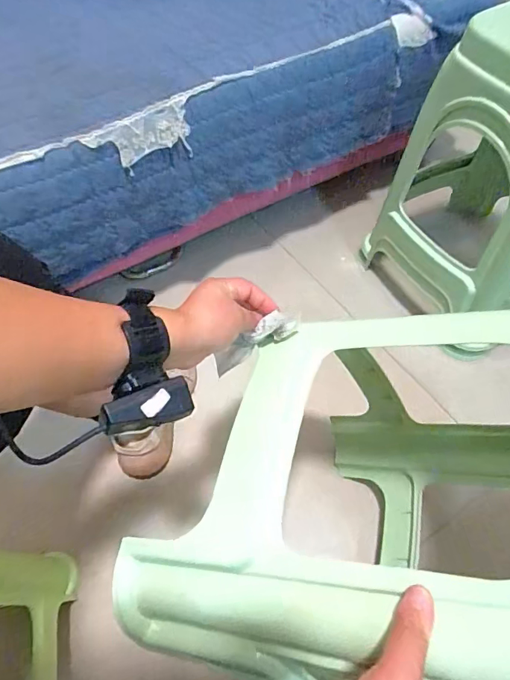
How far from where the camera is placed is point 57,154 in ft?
2.125

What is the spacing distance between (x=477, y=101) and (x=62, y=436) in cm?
84.0

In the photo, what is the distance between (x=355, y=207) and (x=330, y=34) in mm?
386

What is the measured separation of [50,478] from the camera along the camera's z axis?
0.731m

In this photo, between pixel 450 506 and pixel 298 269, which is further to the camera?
pixel 298 269

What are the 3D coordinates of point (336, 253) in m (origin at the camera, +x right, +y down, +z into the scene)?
(0.194, -0.207, 1.081)

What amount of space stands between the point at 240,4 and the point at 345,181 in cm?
47.5

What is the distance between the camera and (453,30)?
0.964 m

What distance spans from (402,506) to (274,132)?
685 mm

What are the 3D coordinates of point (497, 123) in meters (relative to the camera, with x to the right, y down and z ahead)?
(0.364, -0.325, 0.679)

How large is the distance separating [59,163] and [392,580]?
66.1 cm

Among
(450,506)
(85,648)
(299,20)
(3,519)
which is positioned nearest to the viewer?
(85,648)

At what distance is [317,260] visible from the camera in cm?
109.2

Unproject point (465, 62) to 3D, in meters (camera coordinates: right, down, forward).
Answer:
(0.329, -0.434, 0.710)

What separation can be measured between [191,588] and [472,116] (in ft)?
2.489

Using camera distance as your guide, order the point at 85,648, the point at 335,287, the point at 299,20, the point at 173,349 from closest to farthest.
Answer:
the point at 173,349 < the point at 85,648 < the point at 299,20 < the point at 335,287

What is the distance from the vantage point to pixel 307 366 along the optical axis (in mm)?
452

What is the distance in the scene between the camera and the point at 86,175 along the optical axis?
0.678 meters

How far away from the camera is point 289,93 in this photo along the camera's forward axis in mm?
814

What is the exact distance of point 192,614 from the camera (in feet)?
1.251

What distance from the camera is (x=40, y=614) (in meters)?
0.571

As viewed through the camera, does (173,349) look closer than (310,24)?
Yes

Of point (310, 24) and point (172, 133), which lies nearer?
point (172, 133)
